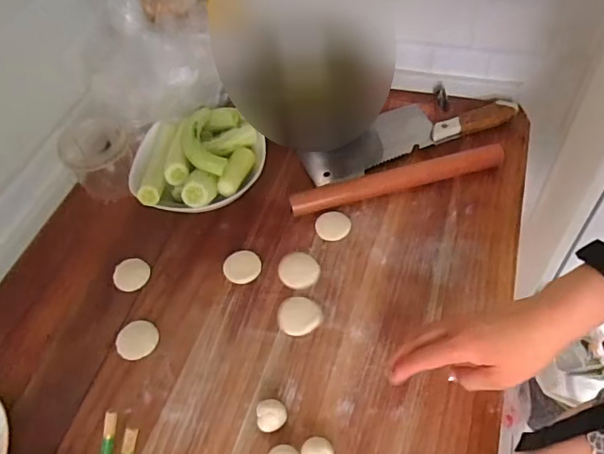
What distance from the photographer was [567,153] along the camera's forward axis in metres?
0.831

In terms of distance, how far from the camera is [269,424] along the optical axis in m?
0.470

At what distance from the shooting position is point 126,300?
1.950 ft

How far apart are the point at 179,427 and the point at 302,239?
0.834 feet

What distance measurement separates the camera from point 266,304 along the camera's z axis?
57.2cm

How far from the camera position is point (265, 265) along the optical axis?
60.8 cm

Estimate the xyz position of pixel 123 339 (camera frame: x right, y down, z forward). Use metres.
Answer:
(-0.195, 0.123, 0.549)

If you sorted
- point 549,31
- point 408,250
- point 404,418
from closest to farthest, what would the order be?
1. point 404,418
2. point 408,250
3. point 549,31

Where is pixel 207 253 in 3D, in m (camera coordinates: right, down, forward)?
(-0.117, 0.033, 0.623)

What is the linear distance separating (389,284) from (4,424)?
42.1 centimetres

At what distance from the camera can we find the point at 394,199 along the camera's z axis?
2.096ft

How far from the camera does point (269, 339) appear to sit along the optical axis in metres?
0.540

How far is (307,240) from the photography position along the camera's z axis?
62.2 centimetres

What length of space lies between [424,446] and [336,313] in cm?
16.2

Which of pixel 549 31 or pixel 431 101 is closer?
pixel 549 31

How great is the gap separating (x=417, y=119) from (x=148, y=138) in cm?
37.6

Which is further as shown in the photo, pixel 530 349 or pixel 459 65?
pixel 459 65

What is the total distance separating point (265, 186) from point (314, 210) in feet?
0.262

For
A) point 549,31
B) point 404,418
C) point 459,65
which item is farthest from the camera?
point 459,65

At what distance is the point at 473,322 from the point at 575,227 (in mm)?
671

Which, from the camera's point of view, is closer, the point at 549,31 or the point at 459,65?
the point at 549,31

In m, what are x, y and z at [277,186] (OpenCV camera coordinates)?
(-0.033, -0.054, 0.678)

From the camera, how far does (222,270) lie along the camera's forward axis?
1.994 feet
